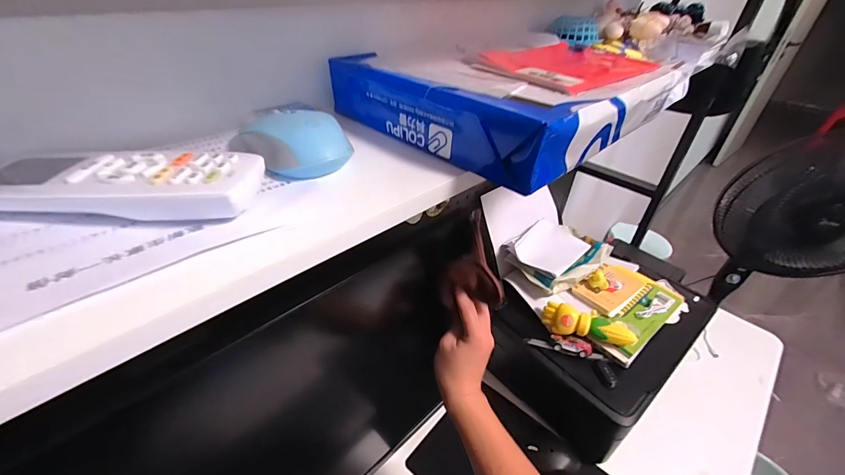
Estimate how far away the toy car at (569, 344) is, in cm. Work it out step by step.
Edge pixels: (551, 339), (593, 349)
Real span: about 6.9 cm
Span in the image = sqrt((593 - 551)^2 + (349 - 339)^2) = 43 px
Focal length: about 370 px
Depth = focal length * real span / span in the image = 370 * 6.9 / 43 = 59.4 cm
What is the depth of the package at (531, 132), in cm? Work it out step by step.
Edge pixels: (330, 81), (683, 96)
Real span: about 35.5 cm
Span in the image = sqrt((683 - 330)^2 + (96 - 81)^2) = 353 px
Depth = focal length * real span / span in the image = 370 * 35.5 / 353 = 37.2 cm
